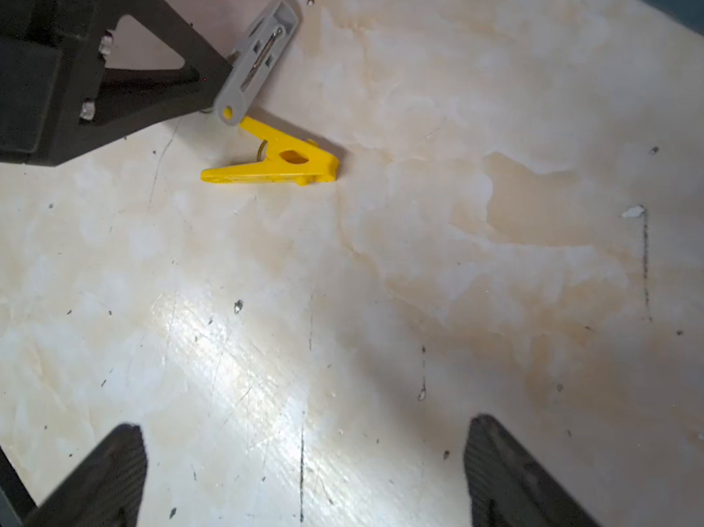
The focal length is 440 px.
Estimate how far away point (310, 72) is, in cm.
18.9
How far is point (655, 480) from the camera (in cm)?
13.6
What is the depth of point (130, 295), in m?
0.194
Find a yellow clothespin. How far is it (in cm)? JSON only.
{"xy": [292, 162], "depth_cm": 17.7}
